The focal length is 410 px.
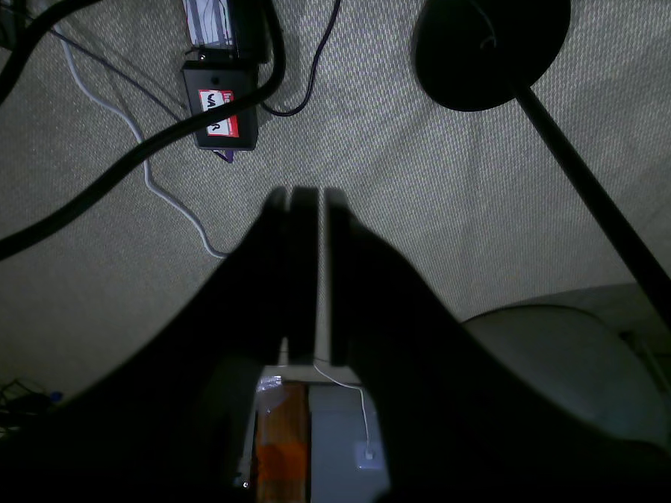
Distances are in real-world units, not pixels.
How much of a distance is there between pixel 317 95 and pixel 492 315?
2.602 feet

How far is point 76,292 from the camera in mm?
979

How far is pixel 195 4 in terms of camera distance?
499 mm

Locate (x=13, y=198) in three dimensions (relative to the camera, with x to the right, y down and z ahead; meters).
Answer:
(-0.642, -0.105, 0.778)

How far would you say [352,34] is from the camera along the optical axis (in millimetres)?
589

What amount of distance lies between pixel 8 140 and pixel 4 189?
0.126 metres

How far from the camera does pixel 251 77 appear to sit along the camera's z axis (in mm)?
549

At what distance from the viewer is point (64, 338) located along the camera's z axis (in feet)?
3.700

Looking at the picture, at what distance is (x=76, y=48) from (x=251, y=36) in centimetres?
28.1

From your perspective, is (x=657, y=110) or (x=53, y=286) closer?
(x=657, y=110)

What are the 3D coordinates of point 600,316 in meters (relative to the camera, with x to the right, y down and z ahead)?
(0.731, 0.181, 1.169)

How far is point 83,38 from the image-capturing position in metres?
0.576

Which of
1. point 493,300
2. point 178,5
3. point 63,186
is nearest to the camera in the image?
point 178,5

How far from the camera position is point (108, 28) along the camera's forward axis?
1.870 ft

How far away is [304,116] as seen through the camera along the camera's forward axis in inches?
26.76

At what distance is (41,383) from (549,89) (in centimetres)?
163.3

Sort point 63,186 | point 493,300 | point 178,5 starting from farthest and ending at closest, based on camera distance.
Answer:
1. point 493,300
2. point 63,186
3. point 178,5

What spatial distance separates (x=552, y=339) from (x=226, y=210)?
0.876 meters

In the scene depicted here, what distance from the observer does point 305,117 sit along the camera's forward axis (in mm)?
682

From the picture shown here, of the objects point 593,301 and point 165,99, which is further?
point 593,301

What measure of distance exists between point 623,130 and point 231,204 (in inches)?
28.10

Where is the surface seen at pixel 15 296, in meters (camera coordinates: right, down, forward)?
(-0.810, 0.114, 0.986)
